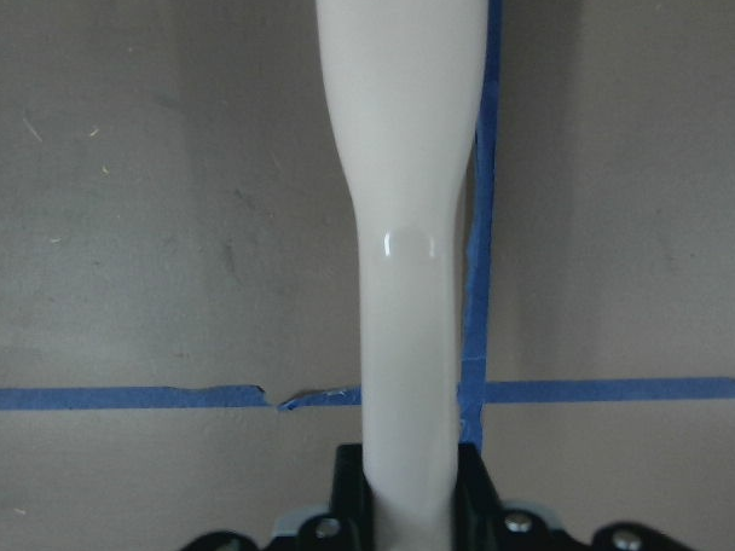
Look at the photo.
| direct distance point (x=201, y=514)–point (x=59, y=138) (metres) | 0.17 |
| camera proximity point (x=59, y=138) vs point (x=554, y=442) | point (x=59, y=138) |
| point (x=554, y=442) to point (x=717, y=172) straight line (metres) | 0.12 |
